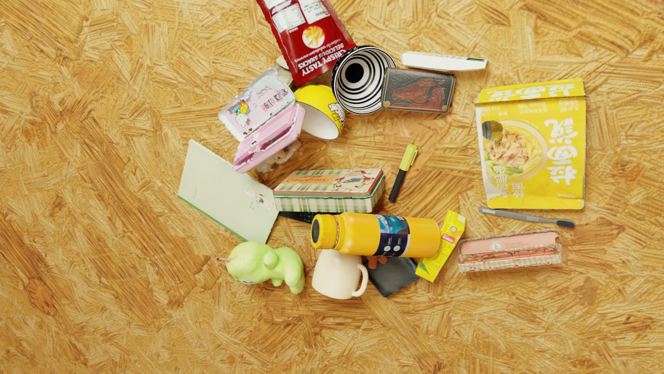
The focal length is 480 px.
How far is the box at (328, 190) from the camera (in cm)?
94.3
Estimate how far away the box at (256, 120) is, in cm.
89.4
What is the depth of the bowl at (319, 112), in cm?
90.4
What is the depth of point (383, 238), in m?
0.837
